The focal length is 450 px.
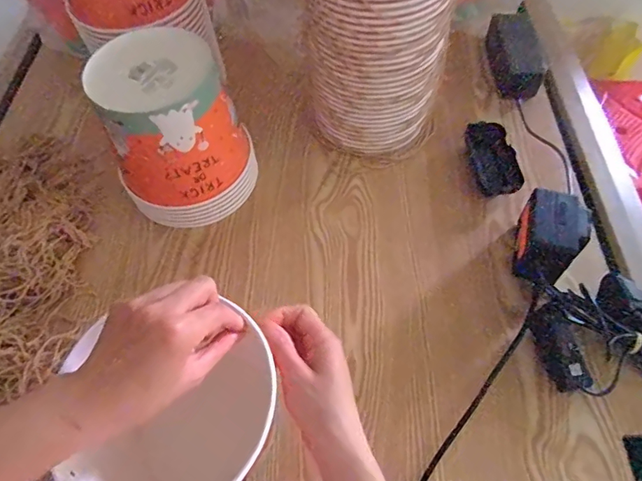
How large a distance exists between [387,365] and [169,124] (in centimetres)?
32.2

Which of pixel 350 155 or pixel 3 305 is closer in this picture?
pixel 3 305

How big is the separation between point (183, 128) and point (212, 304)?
0.206m

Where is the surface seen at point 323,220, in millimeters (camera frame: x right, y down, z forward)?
(3, -24, 554)

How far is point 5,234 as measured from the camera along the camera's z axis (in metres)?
0.499

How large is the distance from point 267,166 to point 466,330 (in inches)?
12.54

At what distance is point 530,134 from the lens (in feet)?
2.012

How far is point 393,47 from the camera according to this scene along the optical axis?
1.531 feet

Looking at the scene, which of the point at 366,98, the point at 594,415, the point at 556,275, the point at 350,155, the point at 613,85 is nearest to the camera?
the point at 594,415

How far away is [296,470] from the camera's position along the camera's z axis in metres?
0.422

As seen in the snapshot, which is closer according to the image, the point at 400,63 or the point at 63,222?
the point at 400,63

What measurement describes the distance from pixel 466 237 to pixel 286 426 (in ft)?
0.966

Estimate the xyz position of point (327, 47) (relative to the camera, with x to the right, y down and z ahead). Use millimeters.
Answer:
(7, -205, 482)

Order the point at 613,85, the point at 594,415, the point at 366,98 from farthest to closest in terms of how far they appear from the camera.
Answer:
the point at 613,85, the point at 366,98, the point at 594,415

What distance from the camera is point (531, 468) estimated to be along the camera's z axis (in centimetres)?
41.0

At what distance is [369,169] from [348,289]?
0.169m

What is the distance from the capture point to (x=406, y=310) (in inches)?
19.53

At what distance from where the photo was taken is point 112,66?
1.479 ft

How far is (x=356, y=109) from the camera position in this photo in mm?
546

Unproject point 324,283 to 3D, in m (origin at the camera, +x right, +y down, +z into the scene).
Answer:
(0.004, 0.049, 0.513)

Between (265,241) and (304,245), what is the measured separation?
0.048 m

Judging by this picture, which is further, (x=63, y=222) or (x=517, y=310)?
(x=63, y=222)

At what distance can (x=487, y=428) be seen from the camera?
1.390 feet
